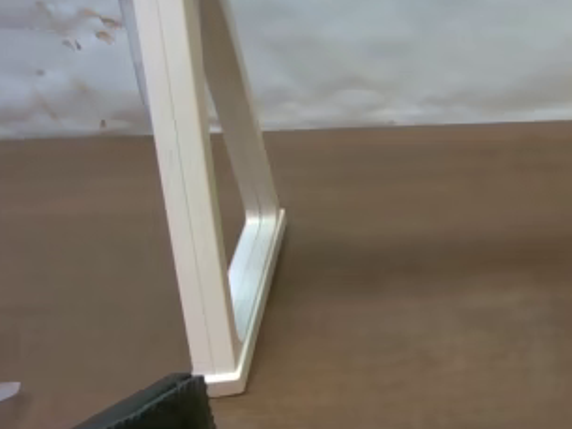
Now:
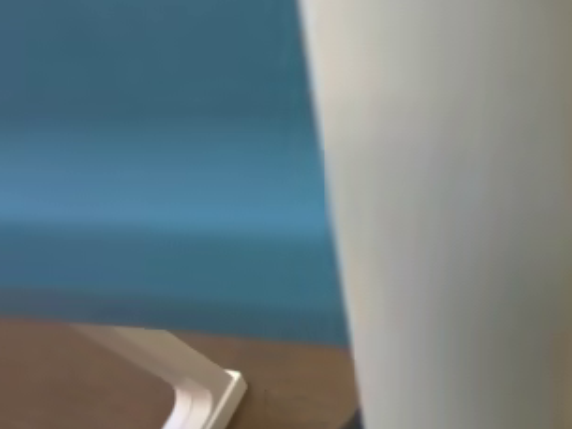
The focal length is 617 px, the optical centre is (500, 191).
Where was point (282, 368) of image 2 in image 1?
[305, 211]
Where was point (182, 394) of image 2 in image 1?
[248, 213]
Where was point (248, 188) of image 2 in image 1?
out of view
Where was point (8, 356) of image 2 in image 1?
[42, 231]
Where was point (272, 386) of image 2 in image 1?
[303, 219]
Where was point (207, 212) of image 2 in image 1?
out of view
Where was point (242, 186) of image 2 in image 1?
out of view
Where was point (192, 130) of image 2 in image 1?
out of view
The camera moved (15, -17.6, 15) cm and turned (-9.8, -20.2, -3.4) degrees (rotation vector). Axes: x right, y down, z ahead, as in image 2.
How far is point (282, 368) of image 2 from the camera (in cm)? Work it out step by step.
Same point in image 1: (305, 211)
Lens distortion: small
With the camera's turn undone = (305, 211) rotated by (9.8, 20.2, 3.4) degrees = (531, 101)
Disparity in y = 101 - 368 = -267 px
Pixels from centre = 101 - 191 = -90 px
Depth = (focal length · move down - pixels from centre · move ahead) / disparity = (617 · (-17.6) - (-90) · 15) / (-267) = (-10859.2 - (-1350)) / (-267) = -9509.2 / (-267) = 35.6 cm
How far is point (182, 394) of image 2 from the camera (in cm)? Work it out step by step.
Same point in image 1: (248, 213)
Lens distortion: small
With the camera's turn undone = (248, 213) rotated by (9.8, 20.2, 3.4) degrees = (480, 100)
Disparity in x = 480 - 182 = 298 px
Pixels from centre = 480 - 500 = -20 px
Depth = (focal length · move right - pixels from centre · move ahead) / disparity = (617 · 15 - (-20) · 15) / 298 = (9255 - (-300)) / 298 = 9555 / 298 = 32.1 cm
